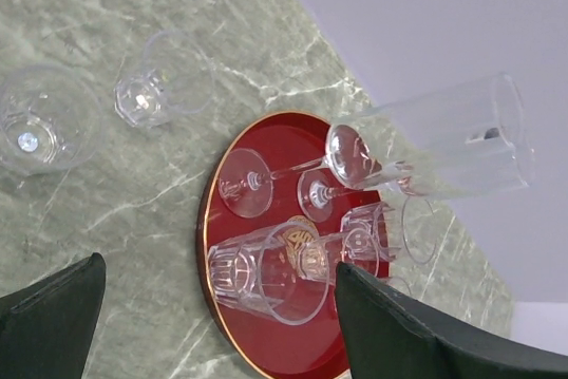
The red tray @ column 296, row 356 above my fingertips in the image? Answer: No.
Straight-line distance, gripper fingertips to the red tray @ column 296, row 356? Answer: I estimate 33.8 cm.
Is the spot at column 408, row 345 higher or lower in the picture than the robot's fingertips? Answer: In the picture, the spot at column 408, row 345 appears lower than the robot's fingertips.
